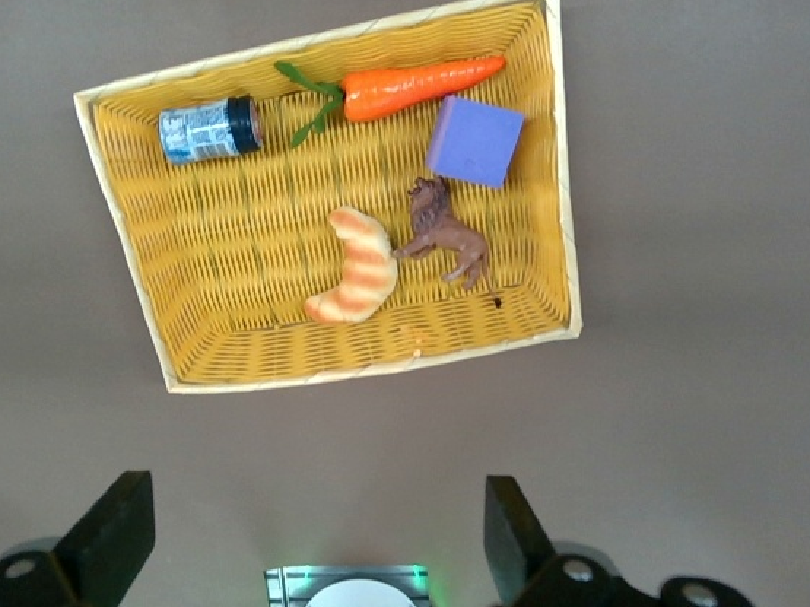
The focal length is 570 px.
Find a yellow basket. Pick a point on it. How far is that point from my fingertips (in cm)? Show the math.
Where the fingertips would meet: at (325, 488), depth: about 16.4 cm
Yellow basket: at (228, 237), depth: about 54.8 cm
Forward = object depth - fingertip depth = 54.8 - 16.4 = 38.4 cm
Right of the fingertips: about -11.9 cm
Down from the fingertips: about -10.4 cm
Straight-line distance = sqrt(forward^2 + right^2 + down^2) = sqrt(38.4^2 + (-11.9)^2 + (-10.4)^2) = 41.5 cm
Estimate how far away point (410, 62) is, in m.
0.48
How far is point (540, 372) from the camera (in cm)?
58.3
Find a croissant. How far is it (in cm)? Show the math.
Pixel: (369, 269)
Opposite edges: (342, 321), (371, 217)
Span in the image = sqrt((371 - 342)^2 + (321 - 217)^2) = 108 px
Actual span: about 10.1 cm
Distance from the camera = focal length * actual span / span in the image = 570 * 10.1 / 108 = 53.3 cm
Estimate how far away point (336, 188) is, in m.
0.53
